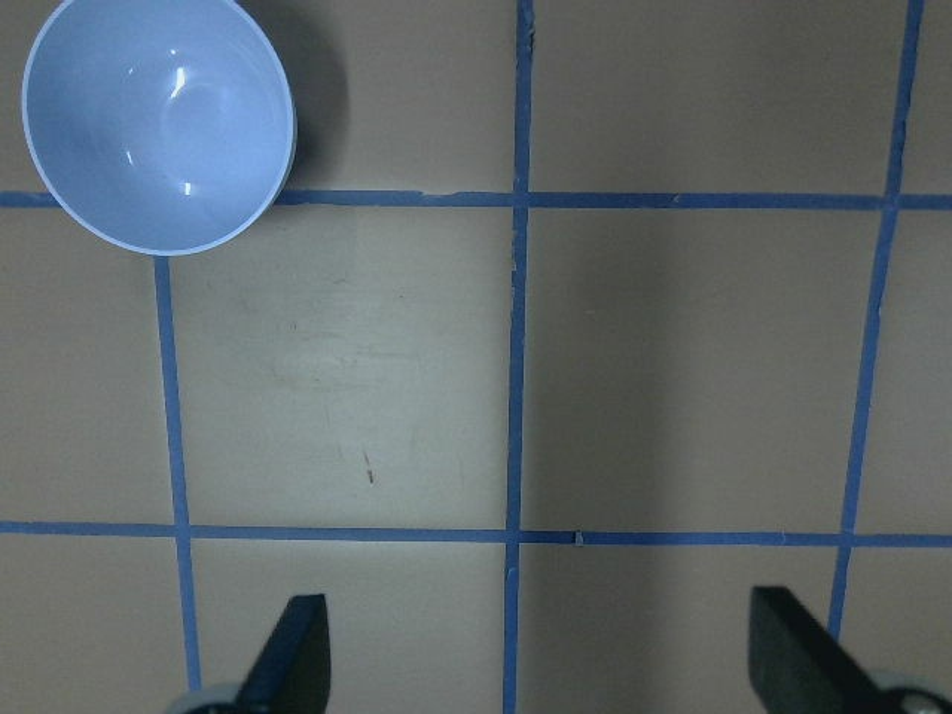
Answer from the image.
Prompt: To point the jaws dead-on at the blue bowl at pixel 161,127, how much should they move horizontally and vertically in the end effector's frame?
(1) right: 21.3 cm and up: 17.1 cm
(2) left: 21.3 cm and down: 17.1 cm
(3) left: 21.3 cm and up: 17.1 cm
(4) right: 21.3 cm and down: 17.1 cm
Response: 3

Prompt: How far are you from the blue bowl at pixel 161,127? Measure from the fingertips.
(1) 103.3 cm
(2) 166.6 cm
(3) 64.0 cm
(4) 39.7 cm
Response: 4

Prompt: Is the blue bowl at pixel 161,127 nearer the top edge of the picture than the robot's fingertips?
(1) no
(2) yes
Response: 2

